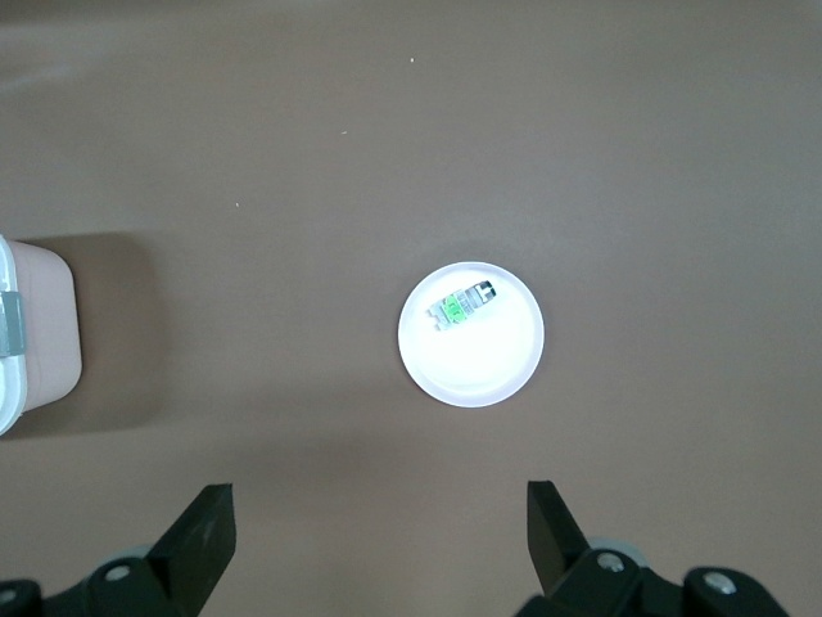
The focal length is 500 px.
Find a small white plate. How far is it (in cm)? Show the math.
Position in the image: (475, 363)
Edges: (398, 334), (543, 334)
Size in pixels = 543 - 398 = 145 px
Physical size ≈ 18.4 cm
Distance = focal length · physical size / size in pixels = 500 · 18.4 / 145 = 63.4 cm
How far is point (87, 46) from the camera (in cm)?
63.8
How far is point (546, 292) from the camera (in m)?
0.644
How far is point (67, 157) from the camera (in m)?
0.641
